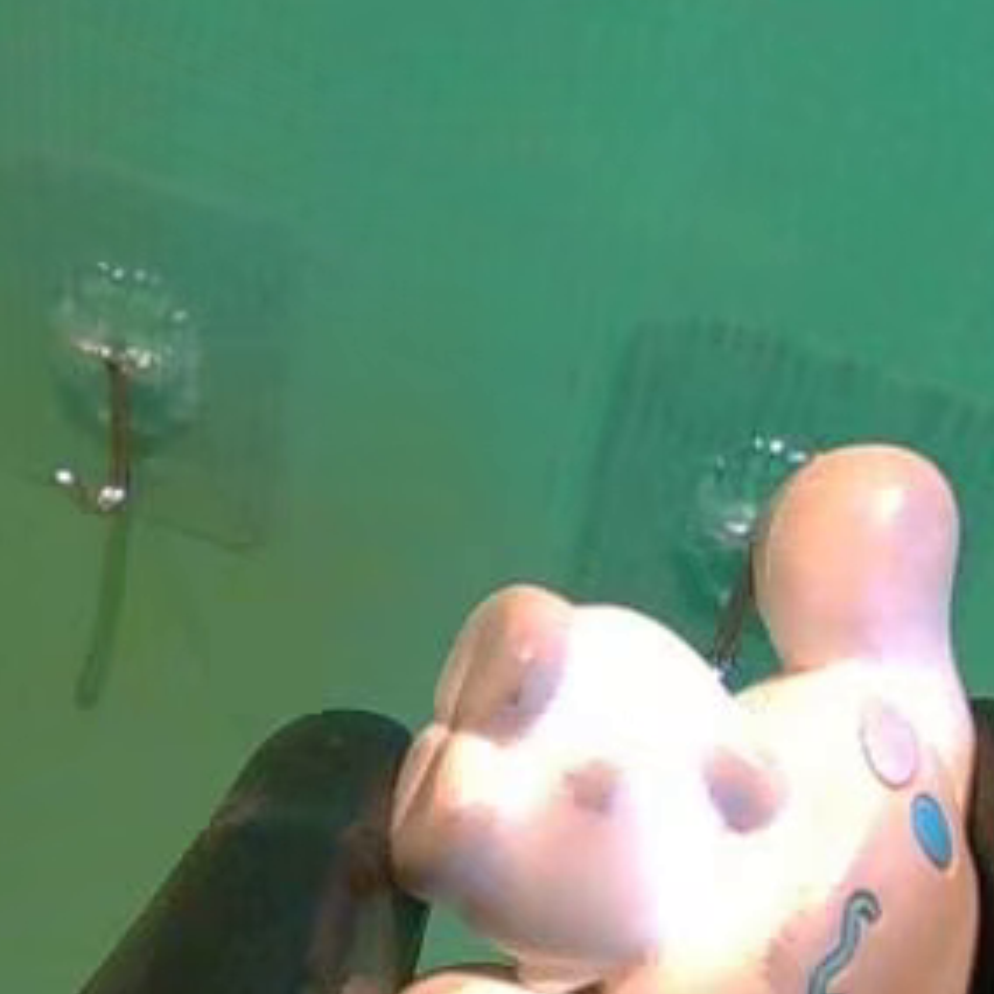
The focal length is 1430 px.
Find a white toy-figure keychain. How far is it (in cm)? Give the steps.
Position in the image: (722, 883)
Edge pixels: (393, 827), (960, 827)
Size in the image = 960 - 393 = 567 px
Real size ≈ 3.4 cm
Depth = focal length · real size / size in the image = 1430 · 3.4 / 567 = 8.6 cm
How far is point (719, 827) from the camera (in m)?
0.084
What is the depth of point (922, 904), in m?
0.083
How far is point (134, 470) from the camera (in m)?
0.238
